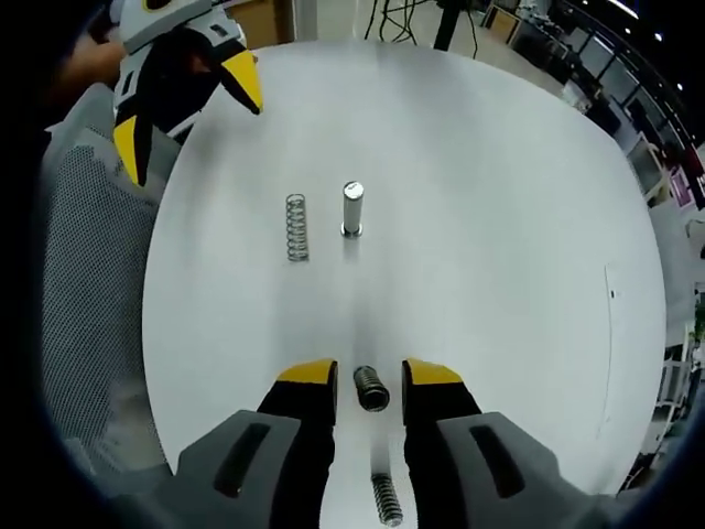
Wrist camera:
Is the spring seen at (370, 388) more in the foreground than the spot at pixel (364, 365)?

Yes.

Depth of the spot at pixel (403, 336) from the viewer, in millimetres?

162 mm.

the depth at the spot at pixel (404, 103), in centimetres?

23.3 cm.

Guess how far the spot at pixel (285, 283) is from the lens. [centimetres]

16.6 cm.

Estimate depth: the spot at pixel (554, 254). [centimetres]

19.4 cm.

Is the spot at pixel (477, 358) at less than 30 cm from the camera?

Yes.

